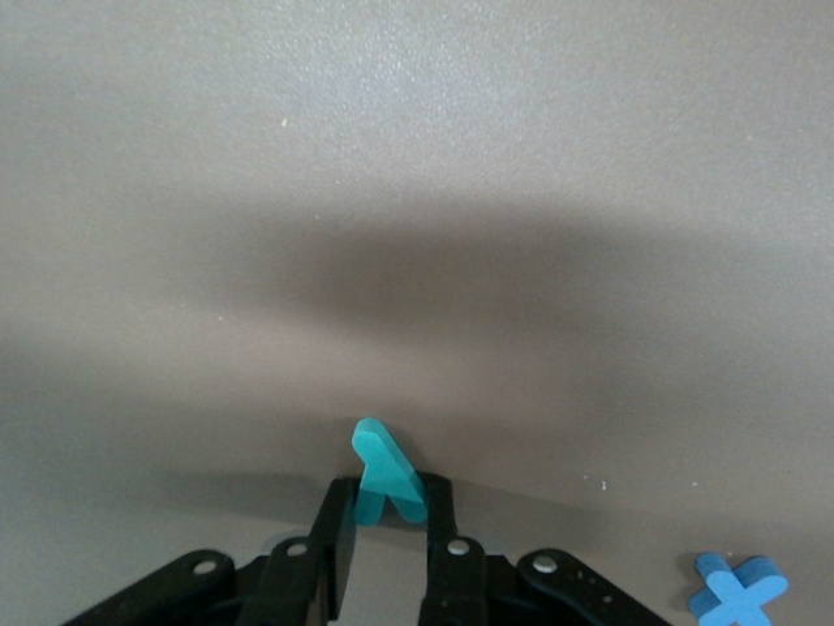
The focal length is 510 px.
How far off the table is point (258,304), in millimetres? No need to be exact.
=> 0 millimeters.
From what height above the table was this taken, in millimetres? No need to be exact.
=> 133 millimeters.
